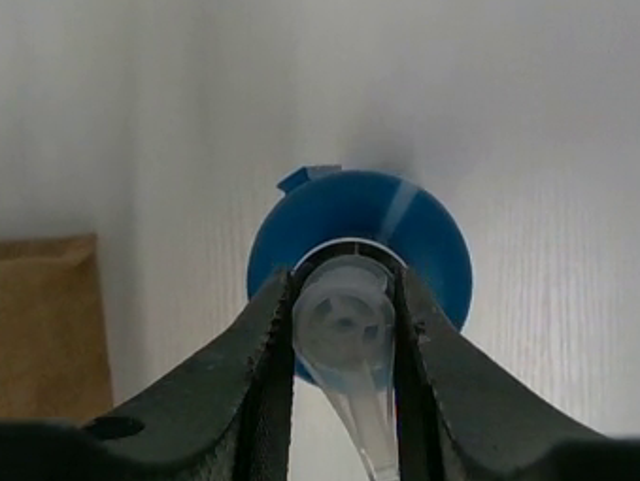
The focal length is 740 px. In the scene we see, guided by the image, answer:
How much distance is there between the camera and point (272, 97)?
1.121ft

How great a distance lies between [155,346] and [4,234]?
90mm

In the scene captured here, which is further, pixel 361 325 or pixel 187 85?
pixel 187 85

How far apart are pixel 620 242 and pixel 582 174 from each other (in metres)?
0.04

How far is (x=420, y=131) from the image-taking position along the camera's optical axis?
337 millimetres

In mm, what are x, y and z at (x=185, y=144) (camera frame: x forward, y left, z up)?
(348, 62, 45)

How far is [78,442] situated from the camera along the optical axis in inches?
1.41

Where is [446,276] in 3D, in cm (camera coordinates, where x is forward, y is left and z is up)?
(17.6, -3.0, -0.8)

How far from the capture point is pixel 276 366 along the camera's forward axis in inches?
3.82

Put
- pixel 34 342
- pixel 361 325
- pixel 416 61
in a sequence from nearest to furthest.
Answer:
pixel 361 325
pixel 34 342
pixel 416 61

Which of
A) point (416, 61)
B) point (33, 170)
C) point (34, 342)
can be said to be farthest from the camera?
point (33, 170)

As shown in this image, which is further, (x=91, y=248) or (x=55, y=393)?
(x=91, y=248)

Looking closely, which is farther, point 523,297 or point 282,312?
point 523,297

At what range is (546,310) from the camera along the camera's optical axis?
1.119 feet

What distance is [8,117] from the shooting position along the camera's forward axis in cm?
35.5

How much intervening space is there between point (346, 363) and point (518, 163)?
25.7 cm

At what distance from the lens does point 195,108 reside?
34.6 cm

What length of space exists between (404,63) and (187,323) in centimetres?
15.9

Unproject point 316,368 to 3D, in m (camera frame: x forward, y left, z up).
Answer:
(0.096, 0.000, -0.016)

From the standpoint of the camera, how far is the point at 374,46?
1.097ft

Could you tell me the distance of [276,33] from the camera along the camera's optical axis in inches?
13.30

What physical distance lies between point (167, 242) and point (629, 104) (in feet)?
0.73

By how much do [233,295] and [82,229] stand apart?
0.08 meters
